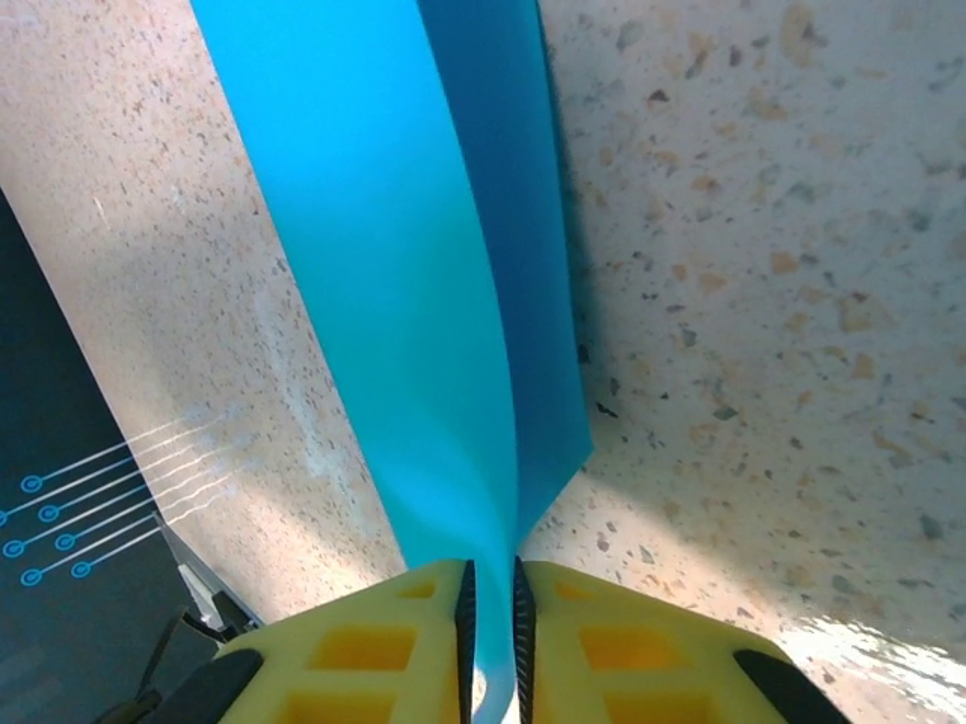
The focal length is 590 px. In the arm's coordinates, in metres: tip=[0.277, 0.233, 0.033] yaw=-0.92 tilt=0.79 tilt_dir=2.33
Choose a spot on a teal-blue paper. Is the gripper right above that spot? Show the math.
Teal-blue paper: pixel (447, 338)
Going straight down, the gripper lands at: (596, 500)
Gap right in the picture ≈ -0.036 m
Gap up in the picture ≈ 0.021 m
Picture right, in the arm's axes = (cos(yaw), sin(yaw)) = (cos(-0.92), sin(-0.92)) = (0.606, -0.796)
Picture up, in the arm's axes = (-sin(yaw), cos(yaw)) = (0.796, 0.606)
Move = gap right × picture right + gap up × picture up = -0.036 × (0.606, -0.796) + 0.021 × (0.796, 0.606) = (-0.005, 0.041) m
Target = tip + move = (0.277, 0.233) + (-0.005, 0.041) = (0.272, 0.274) m
Length of the move = √((-0.005)² + 0.041²) = 0.041 m
Lined up (within 0.02 m)? 0.041 ≥ 0.02, so no
